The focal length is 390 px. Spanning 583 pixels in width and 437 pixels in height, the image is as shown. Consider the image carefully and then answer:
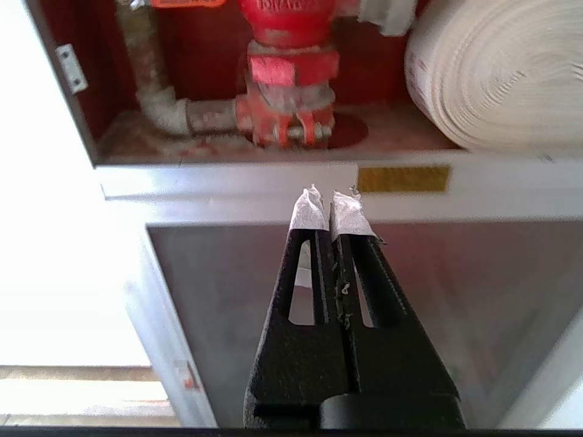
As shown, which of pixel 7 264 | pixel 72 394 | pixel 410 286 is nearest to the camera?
pixel 410 286

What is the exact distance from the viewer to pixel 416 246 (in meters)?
0.445

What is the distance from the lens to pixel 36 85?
0.338 m

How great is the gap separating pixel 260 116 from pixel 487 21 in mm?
227

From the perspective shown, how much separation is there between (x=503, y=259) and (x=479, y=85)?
20.9 cm

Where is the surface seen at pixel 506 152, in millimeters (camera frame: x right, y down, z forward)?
(209, -65, 376)

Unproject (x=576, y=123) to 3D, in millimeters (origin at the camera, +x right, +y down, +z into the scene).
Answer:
(278, -93, 375)

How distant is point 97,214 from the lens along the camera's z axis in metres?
0.430

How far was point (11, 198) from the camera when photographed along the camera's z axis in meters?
0.694

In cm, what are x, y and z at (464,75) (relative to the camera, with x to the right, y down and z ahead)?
(15.9, -13.2, 35.6)

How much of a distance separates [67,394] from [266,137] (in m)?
1.089

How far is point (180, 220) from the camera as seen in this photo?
42.8 cm

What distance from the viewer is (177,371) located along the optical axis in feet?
2.080

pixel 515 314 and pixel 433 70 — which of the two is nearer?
pixel 433 70

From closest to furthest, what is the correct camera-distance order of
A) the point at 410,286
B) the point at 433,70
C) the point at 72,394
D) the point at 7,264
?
the point at 433,70
the point at 410,286
the point at 7,264
the point at 72,394

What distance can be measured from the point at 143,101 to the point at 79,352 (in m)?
0.857

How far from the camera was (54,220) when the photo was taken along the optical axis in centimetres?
72.3

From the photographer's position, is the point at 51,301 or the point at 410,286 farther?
the point at 51,301

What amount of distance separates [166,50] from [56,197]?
16.66 inches

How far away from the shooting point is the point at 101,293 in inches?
33.62

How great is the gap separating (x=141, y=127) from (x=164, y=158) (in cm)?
11.5

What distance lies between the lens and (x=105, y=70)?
471 millimetres

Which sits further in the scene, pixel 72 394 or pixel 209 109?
pixel 72 394
